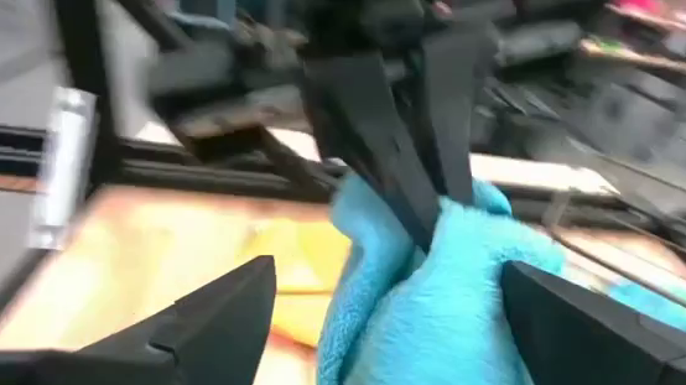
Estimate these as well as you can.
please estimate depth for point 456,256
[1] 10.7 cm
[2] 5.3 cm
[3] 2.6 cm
[1] 10.7 cm
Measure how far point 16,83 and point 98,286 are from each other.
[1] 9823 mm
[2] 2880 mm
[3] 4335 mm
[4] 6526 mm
[2] 2880 mm
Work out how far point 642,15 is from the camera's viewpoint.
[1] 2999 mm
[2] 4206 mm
[1] 2999 mm
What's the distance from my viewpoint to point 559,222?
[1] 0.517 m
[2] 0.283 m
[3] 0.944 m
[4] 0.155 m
[1] 0.517 m
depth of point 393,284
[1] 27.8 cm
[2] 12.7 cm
[2] 12.7 cm
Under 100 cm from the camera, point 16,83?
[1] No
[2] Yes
[1] No
